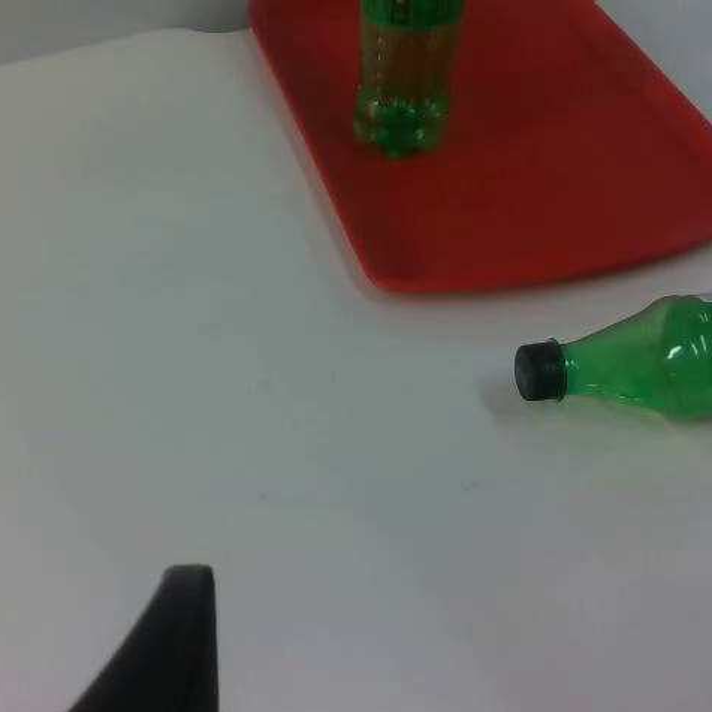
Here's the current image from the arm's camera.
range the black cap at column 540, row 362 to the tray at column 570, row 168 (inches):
8.1
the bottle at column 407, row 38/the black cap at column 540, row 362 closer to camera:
black cap
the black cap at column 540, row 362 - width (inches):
0.9
